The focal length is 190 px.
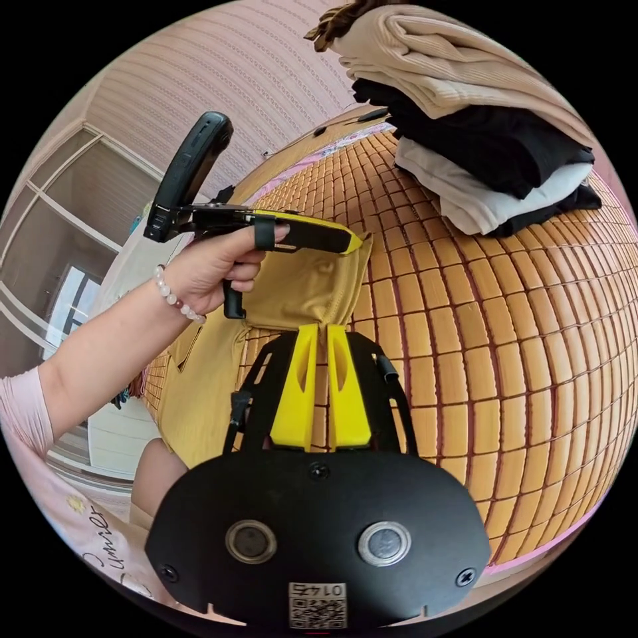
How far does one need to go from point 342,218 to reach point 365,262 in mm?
115

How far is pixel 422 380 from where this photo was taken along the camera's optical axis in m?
0.132

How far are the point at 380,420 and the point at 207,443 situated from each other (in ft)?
1.045

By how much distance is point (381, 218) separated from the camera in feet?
0.713

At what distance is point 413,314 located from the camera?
155 millimetres

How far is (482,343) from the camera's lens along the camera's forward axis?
4.46 inches

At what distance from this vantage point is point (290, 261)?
27.3cm

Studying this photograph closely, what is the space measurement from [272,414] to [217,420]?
25.7cm

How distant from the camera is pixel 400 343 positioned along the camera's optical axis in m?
0.152

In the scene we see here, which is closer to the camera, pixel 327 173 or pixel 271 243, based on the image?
pixel 271 243

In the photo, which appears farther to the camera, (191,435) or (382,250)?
(191,435)

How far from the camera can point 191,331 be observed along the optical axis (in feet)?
1.484

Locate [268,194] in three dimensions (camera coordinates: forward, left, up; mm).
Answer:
(557, 189, 475)

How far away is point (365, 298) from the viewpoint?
0.188m

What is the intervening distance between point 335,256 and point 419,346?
0.475ft

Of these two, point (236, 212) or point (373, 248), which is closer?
point (236, 212)

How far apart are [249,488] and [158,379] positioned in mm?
790

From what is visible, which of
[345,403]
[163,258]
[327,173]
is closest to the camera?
[345,403]

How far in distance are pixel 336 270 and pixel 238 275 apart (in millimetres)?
109

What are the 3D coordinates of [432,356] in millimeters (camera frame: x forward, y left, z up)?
(133, -89, -23)

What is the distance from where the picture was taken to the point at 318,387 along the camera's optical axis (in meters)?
0.177

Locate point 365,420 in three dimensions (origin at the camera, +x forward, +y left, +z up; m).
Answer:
(0.063, -0.016, -0.034)

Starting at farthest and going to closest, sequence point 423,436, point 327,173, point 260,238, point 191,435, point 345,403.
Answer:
point 327,173 > point 191,435 > point 260,238 > point 423,436 > point 345,403
